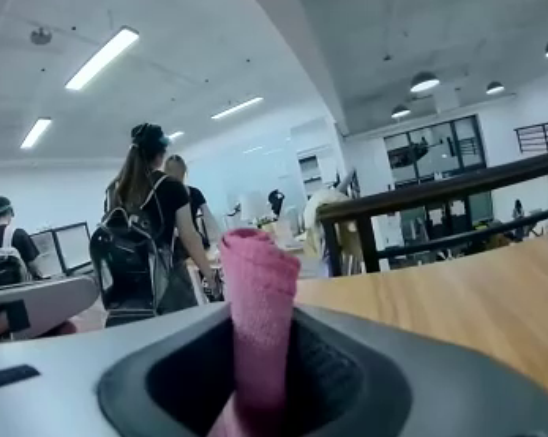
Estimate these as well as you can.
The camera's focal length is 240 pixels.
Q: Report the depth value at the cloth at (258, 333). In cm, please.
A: ~9.0 centimetres
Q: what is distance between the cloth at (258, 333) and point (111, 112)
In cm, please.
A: ~583.1 centimetres
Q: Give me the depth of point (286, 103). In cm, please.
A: ~538.0 centimetres
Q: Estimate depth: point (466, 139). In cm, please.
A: ~504.9 centimetres
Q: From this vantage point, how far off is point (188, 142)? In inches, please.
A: ~241.4 inches
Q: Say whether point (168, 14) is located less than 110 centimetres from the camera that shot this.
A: no
